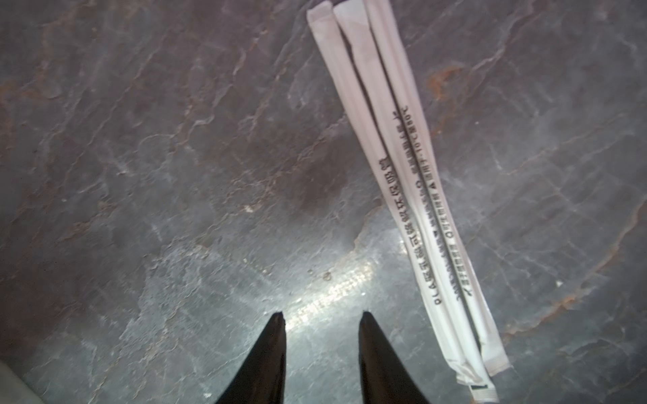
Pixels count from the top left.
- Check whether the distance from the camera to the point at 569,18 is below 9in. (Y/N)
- Y.
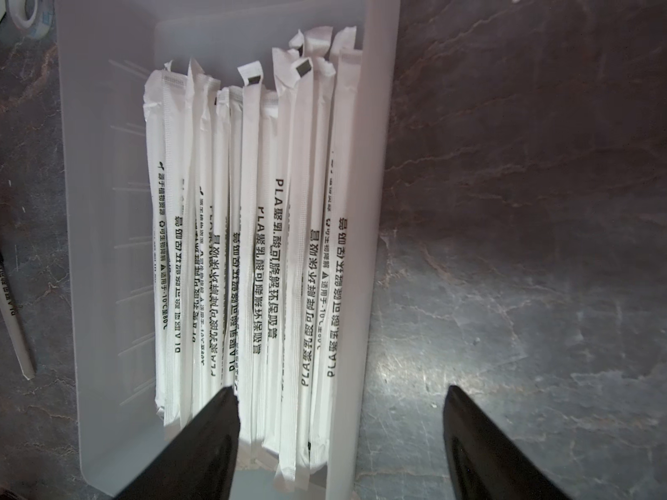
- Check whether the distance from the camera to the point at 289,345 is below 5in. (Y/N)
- N.
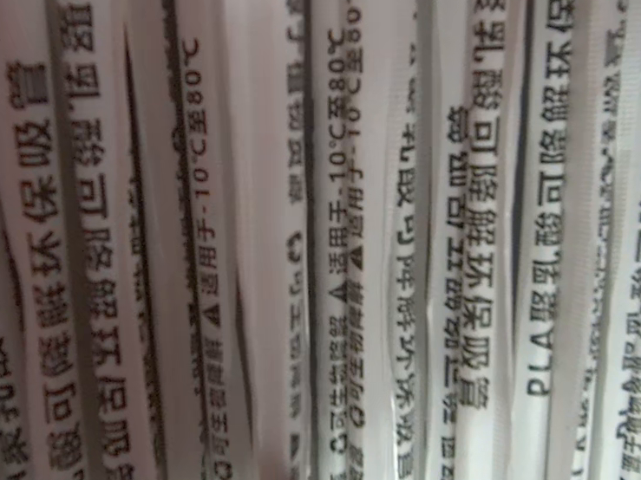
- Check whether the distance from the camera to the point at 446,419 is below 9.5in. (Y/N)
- Y.
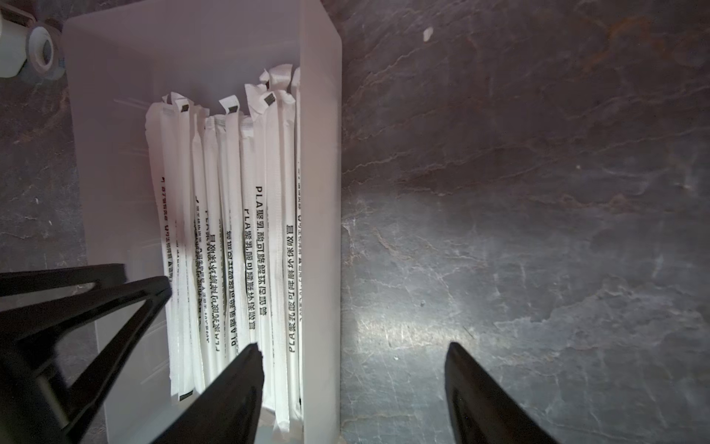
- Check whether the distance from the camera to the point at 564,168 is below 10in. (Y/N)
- Y.
